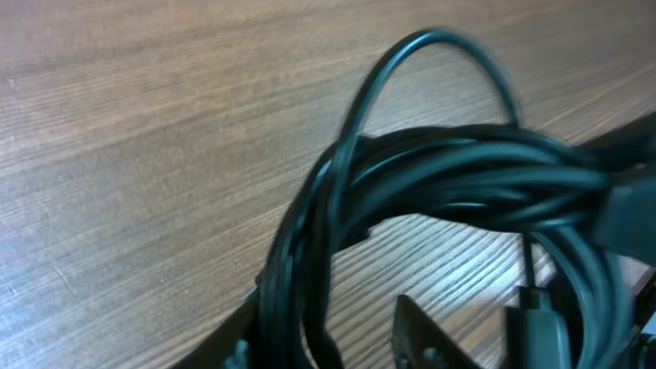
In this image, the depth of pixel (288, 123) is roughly 265 millimetres.
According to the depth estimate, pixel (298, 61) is 278 millimetres from the camera.
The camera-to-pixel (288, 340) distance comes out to 82 millimetres.
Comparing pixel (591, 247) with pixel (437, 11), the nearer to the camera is pixel (591, 247).
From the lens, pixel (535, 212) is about 84 millimetres away.
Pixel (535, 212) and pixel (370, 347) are 208 millimetres apart.
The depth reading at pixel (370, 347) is 257 millimetres.
